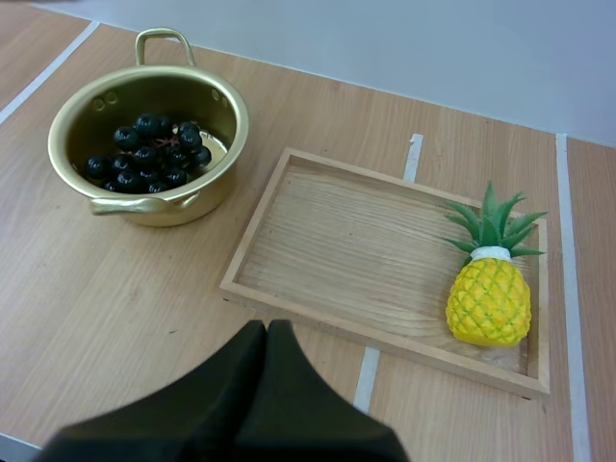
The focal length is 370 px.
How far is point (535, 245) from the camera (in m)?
0.34
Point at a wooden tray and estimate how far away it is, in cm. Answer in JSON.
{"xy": [343, 254], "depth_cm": 33.6}
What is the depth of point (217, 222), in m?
0.36
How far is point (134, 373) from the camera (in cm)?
28.6
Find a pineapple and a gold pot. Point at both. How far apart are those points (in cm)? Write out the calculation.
Pineapple: pixel (488, 303), depth ≈ 26.0 cm
Gold pot: pixel (185, 91), depth ≈ 37.2 cm
Gap in the image plane ≈ 31.5 cm
Depth gap = 37.2 - 26.0 = 11.2 cm
Total distance = √(gap in the image plane² + depth gap²) = √(31.5² + 11.2²) = 33.4 cm
